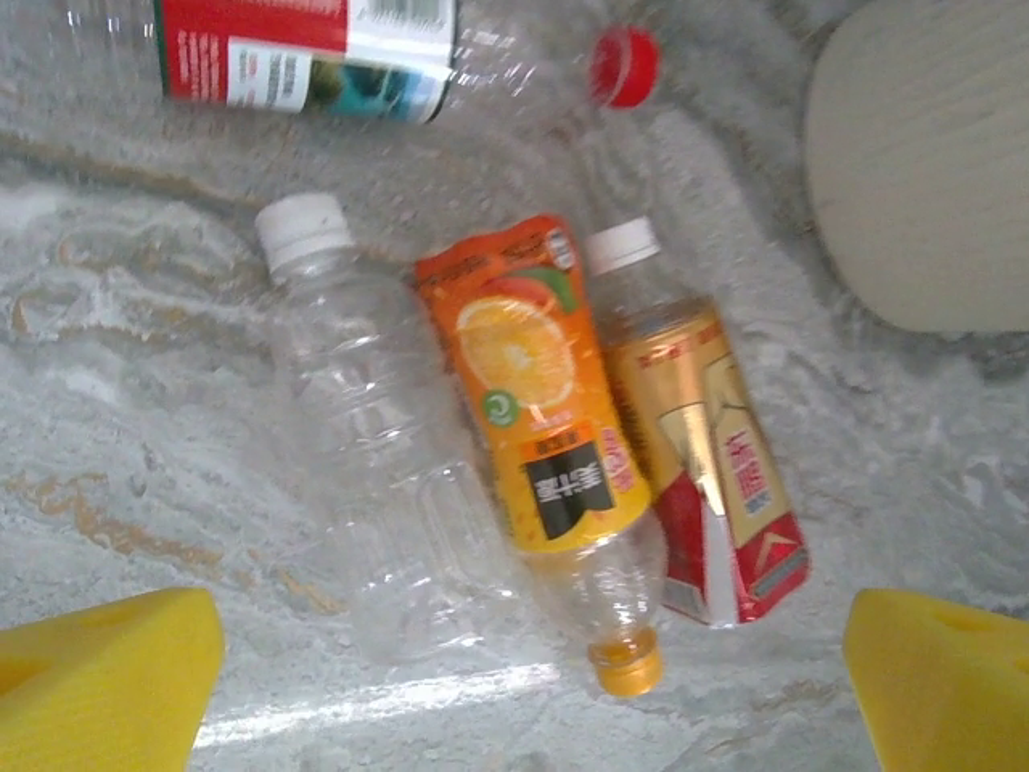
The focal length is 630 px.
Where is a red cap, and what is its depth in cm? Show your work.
Pixel: (627, 55)
Opposite edges: (592, 63), (657, 72)
Size in pixels = √((657 - 592)² + (72 - 63)²) = 66 px
Real size ≈ 2.9 cm
Depth = focal length × real size / size in pixels = 630 × 2.9 / 66 = 27.7 cm
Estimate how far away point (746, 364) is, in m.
0.358
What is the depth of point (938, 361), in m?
0.443
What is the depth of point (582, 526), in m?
0.238
